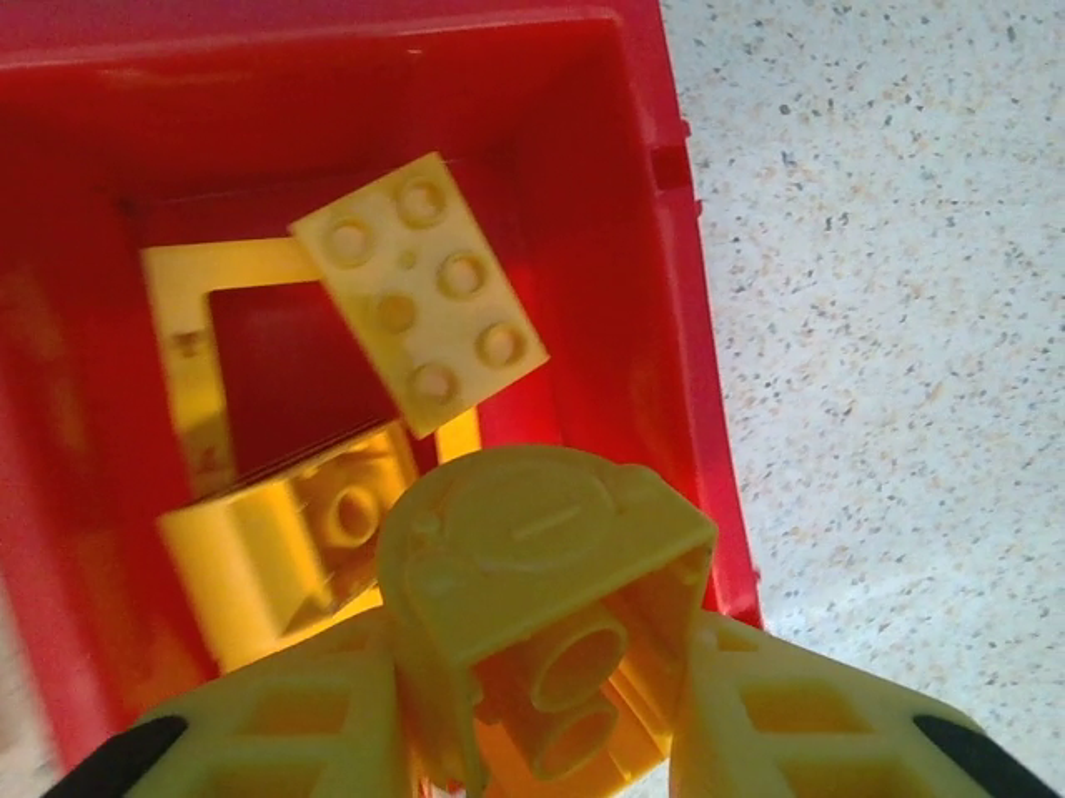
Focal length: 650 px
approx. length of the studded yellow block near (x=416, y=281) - 4.7 cm
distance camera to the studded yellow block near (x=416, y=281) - 12.8 cm
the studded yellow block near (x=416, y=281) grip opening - 3.1 cm
